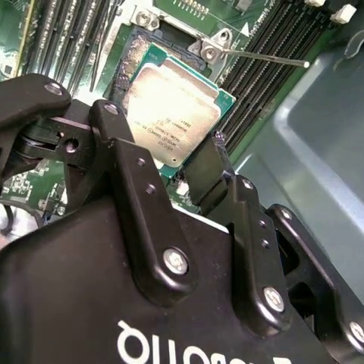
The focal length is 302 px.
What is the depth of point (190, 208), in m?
0.272
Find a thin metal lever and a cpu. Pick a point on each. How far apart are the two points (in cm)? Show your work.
Thin metal lever: pixel (266, 57), depth ≈ 14.7 cm
Cpu: pixel (175, 113), depth ≈ 14.4 cm
Gap across the image ≈ 5.3 cm
Depth gap = 14.7 − 14.4 = 0.3 cm
Total distance = √(gap across the image² + depth gap²) = √(5.3² + 0.3²) = 5.3 cm
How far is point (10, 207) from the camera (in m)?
0.269
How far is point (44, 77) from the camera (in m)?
0.110
